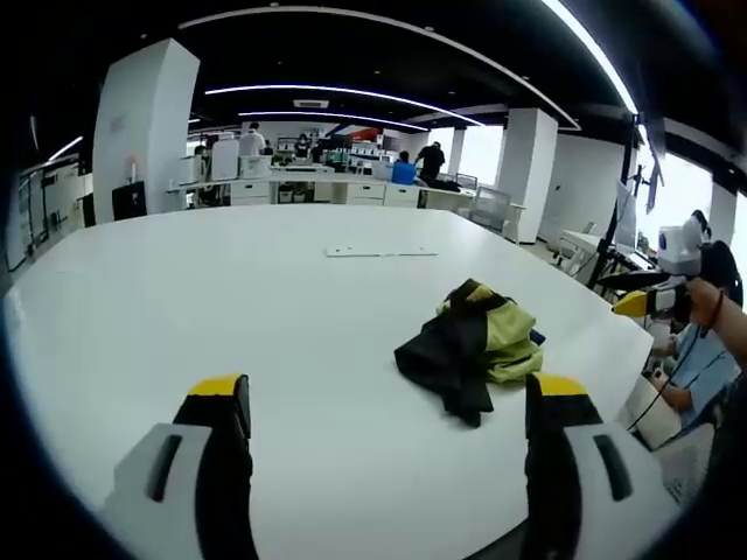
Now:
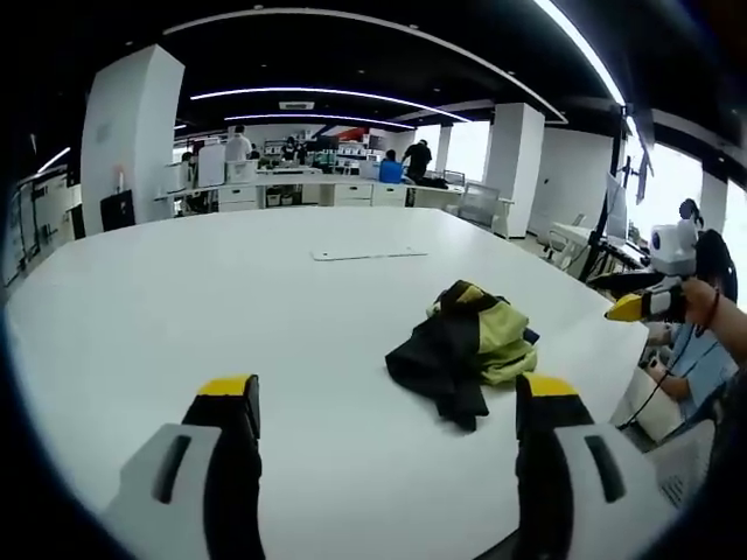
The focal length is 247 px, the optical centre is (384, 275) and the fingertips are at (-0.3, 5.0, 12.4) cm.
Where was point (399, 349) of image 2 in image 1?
[409, 344]
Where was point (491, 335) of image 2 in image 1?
[499, 334]
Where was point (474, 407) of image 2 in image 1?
[479, 404]
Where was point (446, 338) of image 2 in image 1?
[455, 336]
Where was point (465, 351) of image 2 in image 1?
[473, 349]
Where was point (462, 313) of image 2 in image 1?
[471, 311]
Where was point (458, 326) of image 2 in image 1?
[467, 324]
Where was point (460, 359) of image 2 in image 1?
[468, 357]
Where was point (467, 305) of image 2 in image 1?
[476, 303]
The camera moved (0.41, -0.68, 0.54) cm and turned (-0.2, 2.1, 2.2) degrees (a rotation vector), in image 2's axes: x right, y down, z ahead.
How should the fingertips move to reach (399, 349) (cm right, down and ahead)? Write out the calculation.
Same point in image 1: (409, 344)
Lens distortion: small
Corrected for the turn = (409, 344) rotated by (0.2, -2.1, -2.2) degrees = (402, 342)
Shift in y = 342 - 349 = -7 px, too small to triangulate
Depth: about 28.8 cm
Right of the camera: about 1.9 cm
Down from the camera: about 9.0 cm
From the fingertips = (right, down, depth) - fingertips = (1.9, 9.0, 28.8) - (-0.3, 5.0, 12.4) = (2.2, 4.0, 16.4) cm
Would closing now pinch that exact spot? no
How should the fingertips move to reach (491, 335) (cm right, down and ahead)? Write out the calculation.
Same point in image 1: (499, 334)
Lens distortion: small
Corrected for the turn = (499, 334) rotated by (0.2, -2.1, -2.2) degrees = (490, 328)
Shift in y = 328 - 335 = -7 px, too small to triangulate
Depth: about 26.7 cm
Right of the camera: about 12.8 cm
Down from the camera: about 7.2 cm
From the fingertips = (right, down, depth) - fingertips = (12.8, 7.2, 26.7) - (-0.3, 5.0, 12.4) = (13.1, 2.2, 14.3) cm
Would closing now pinch that exact spot? no
